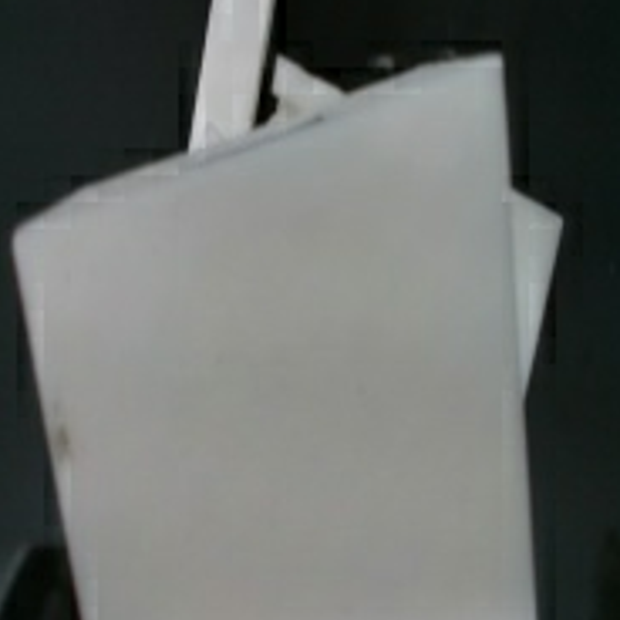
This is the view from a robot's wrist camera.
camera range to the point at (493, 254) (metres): 0.066
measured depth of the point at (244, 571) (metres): 0.069
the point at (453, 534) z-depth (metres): 0.071
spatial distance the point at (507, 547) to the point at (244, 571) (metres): 0.035
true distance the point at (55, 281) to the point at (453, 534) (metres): 0.053
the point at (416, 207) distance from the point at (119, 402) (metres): 0.039
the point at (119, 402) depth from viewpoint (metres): 0.065
